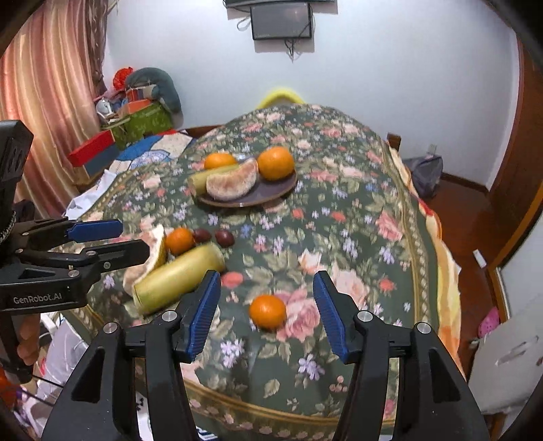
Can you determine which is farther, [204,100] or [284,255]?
[204,100]

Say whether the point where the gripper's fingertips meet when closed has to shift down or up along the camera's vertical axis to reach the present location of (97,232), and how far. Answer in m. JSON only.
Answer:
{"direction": "up", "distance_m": 0.030}

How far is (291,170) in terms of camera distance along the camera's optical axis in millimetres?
359

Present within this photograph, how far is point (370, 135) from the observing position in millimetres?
558

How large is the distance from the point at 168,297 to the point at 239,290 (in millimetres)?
77

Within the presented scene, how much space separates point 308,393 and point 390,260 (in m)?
0.201

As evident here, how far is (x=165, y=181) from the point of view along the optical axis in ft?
1.271

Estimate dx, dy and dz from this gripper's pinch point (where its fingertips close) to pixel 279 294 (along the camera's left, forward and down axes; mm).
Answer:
(-14, 82, 36)

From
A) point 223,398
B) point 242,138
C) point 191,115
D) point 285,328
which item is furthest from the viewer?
point 191,115

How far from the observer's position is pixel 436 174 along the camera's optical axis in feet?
3.513

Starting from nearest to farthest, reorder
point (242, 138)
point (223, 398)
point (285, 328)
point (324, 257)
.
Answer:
point (223, 398), point (285, 328), point (324, 257), point (242, 138)

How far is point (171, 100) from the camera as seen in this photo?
138.9 cm

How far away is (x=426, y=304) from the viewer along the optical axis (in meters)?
0.200

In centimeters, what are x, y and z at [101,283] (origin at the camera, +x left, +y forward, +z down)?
(22.4, 21.4, 8.0)

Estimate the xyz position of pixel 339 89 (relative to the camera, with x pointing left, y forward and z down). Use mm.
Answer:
(-521, 1183, -958)

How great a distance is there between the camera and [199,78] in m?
1.314

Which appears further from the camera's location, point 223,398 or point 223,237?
point 223,237

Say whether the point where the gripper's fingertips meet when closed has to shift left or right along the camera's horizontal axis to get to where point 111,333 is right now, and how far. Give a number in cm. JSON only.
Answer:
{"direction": "left", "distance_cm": 6.0}

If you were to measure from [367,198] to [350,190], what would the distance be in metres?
0.034

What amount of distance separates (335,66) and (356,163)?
1.169 meters

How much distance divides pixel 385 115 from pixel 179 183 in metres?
1.526

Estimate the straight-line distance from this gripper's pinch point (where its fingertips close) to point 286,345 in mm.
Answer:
87

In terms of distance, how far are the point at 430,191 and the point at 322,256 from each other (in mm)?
1365

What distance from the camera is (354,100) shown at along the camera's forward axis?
3.982 feet

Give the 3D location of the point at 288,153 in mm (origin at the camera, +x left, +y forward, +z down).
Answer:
(-40, 350, -125)

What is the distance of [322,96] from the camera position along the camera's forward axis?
1261 millimetres
